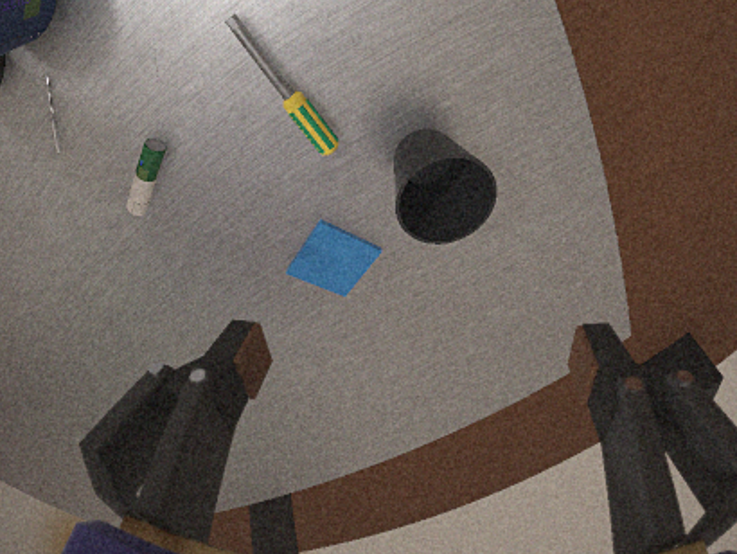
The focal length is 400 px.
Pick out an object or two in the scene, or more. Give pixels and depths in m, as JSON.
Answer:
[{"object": "cup", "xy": [441, 187], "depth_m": 0.358}, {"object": "screwdriver", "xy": [293, 99], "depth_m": 0.287}, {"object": "tile", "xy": [333, 258], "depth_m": 0.412}, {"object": "battery", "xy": [146, 177], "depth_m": 0.310}]

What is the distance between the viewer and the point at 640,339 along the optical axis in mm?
2081

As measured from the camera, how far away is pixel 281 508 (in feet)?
6.03

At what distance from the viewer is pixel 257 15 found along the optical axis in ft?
0.83

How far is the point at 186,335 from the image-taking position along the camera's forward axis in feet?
1.55

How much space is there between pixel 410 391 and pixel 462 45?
0.50 metres

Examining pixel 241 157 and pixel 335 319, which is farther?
pixel 335 319

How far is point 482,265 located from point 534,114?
18.8cm

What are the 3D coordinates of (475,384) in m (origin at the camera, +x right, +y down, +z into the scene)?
(0.172, 0.181, 0.643)

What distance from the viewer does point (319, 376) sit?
56.1 centimetres

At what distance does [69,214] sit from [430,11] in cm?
39.5

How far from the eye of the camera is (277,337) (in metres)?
0.49

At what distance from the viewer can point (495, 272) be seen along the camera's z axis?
468mm

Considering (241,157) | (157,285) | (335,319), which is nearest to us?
(241,157)

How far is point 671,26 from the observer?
82.8 cm

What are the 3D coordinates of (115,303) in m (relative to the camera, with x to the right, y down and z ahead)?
(-0.306, 0.039, 0.426)

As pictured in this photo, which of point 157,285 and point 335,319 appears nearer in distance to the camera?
point 157,285

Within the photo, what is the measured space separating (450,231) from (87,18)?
0.36 meters
